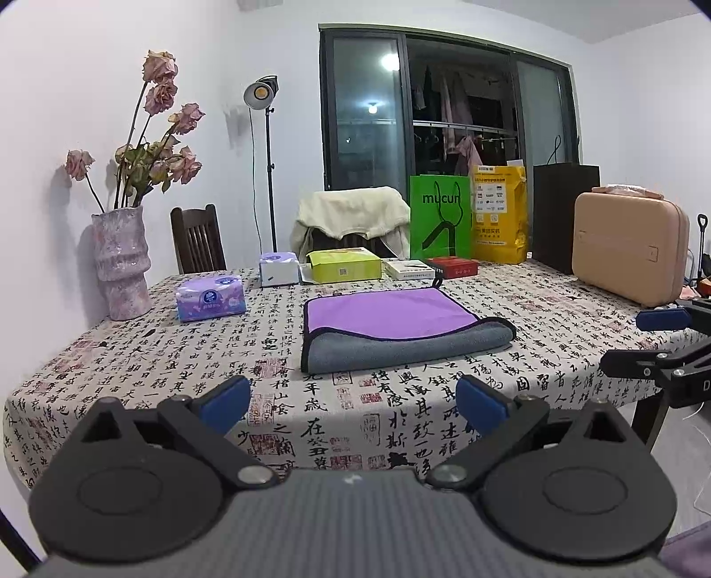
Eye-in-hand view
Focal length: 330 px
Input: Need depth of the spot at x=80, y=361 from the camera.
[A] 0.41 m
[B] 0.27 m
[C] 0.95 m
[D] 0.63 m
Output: A
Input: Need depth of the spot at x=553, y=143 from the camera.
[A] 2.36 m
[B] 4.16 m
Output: A
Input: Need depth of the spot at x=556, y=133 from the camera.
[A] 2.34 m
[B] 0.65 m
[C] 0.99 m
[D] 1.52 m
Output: A
